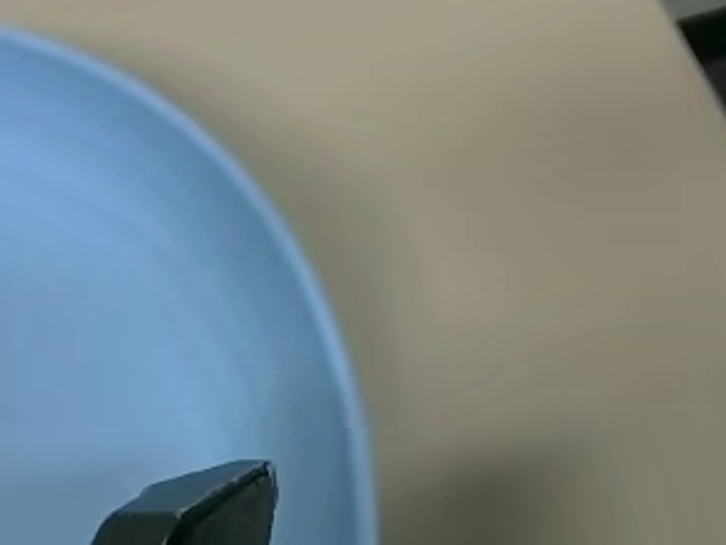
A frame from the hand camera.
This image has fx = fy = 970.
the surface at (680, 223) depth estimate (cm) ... 16.7
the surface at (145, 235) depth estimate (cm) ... 16.3
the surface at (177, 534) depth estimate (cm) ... 7.7
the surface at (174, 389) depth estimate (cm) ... 15.3
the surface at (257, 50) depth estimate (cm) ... 18.8
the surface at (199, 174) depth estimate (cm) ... 15.6
